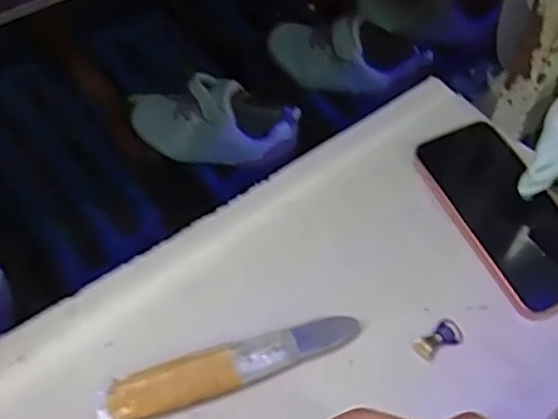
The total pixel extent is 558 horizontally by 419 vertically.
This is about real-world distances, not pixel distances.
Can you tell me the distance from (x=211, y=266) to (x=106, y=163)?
0.21 metres

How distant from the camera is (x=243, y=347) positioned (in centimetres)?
42.9

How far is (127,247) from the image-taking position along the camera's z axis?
57.1 centimetres

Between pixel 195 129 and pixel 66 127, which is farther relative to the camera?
pixel 66 127

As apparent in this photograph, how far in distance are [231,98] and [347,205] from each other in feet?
0.48

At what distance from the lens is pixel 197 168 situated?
0.62 metres

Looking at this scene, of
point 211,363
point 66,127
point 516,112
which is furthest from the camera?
point 66,127

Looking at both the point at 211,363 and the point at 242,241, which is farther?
the point at 242,241

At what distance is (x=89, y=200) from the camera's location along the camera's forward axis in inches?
23.70

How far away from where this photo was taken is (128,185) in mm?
616

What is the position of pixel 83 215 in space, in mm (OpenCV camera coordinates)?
(-169, 4, 590)

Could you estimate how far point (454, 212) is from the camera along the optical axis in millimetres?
497

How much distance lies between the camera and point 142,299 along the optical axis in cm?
46.9

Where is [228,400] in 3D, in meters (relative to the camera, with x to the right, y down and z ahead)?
(-0.031, 0.121, 0.438)

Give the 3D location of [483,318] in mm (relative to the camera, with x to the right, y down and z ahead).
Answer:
(145, 77, 460)

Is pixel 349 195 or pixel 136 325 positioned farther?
pixel 349 195

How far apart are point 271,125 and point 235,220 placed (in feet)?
0.38

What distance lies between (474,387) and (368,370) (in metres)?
0.07

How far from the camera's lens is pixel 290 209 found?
50.5cm

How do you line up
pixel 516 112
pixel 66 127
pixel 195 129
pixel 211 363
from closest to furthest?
pixel 211 363, pixel 516 112, pixel 195 129, pixel 66 127

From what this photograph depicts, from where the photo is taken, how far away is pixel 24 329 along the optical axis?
0.47 meters

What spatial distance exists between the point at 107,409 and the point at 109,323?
63mm

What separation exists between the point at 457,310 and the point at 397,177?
117mm
